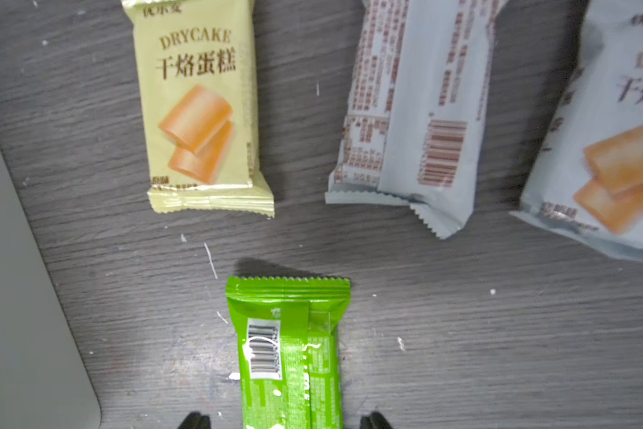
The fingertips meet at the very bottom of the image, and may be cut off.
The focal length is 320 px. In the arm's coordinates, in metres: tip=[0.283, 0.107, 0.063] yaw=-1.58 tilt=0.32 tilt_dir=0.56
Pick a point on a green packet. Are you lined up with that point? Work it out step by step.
Green packet: pixel (286, 311)
Spot straight below the gripper: (313, 354)
Error right in the image ≈ -0.012 m
Error up in the image ≈ 0.016 m
Image right, in the arm's axes = (cos(yaw), sin(yaw)) = (cos(-1.58), sin(-1.58)) = (-0.009, -1.000)
Image up, in the arm's axes = (-sin(yaw), cos(yaw)) = (1.000, -0.009)
Move = error right × image right + error up × image up = -0.012 × (-0.009, -1.000) + 0.016 × (1.000, -0.009) = (0.016, 0.012) m
New position = tip + move = (0.283, 0.107) + (0.016, 0.012) = (0.299, 0.119) m
Length of the move = √(0.016² + 0.012²) = 0.02000 m
Lined up (within 0.02 m)? 0.02000 ≥ 0.02, so no
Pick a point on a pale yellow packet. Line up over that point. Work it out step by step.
Pale yellow packet: pixel (189, 5)
Spot straight below the gripper: (313, 354)
Error right in the image ≈ -0.046 m
Error up in the image ≈ 0.125 m
Image right, in the arm's axes = (cos(yaw), sin(yaw)) = (cos(-1.58), sin(-1.58)) = (-0.009, -1.000)
Image up, in the arm's axes = (-sin(yaw), cos(yaw)) = (1.000, -0.009)
Move = error right × image right + error up × image up = -0.046 × (-0.009, -1.000) + 0.125 × (1.000, -0.009) = (0.125, 0.045) m
New position = tip + move = (0.283, 0.107) + (0.125, 0.045) = (0.408, 0.152) m
Length of the move = √(0.125² + 0.045²) = 0.133 m
Lined up to begin with (within 0.02 m)? 0.133 ≥ 0.02, so no
